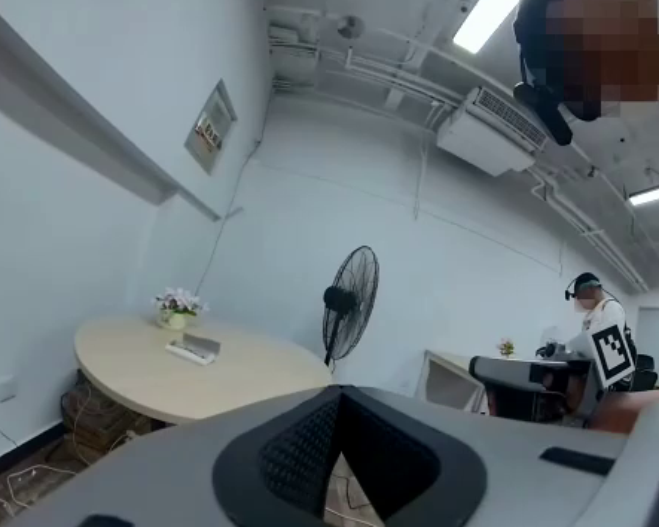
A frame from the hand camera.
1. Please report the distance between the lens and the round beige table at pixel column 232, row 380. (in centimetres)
About 59.7 centimetres.
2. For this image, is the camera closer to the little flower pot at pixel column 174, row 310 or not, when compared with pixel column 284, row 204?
Yes.
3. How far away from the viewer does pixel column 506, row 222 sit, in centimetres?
About 240.4 centimetres.
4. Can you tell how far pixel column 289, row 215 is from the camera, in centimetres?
About 211.7 centimetres.
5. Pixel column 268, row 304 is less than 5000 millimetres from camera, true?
Yes.
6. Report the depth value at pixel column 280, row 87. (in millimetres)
About 2052 millimetres.
